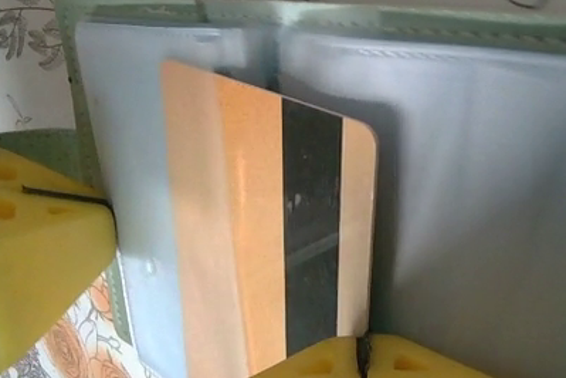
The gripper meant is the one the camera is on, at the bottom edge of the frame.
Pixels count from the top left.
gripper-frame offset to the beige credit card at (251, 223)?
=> 2.2 cm left, 1.2 cm up, 2.5 cm forward
